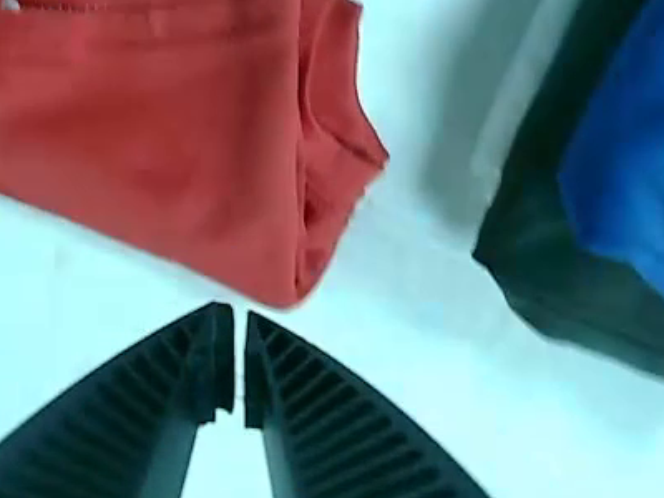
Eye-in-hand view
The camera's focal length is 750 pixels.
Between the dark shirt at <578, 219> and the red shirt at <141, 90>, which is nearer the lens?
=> the dark shirt
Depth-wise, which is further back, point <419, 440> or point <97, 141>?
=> point <97, 141>
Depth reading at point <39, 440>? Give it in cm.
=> approximately 9.3 cm
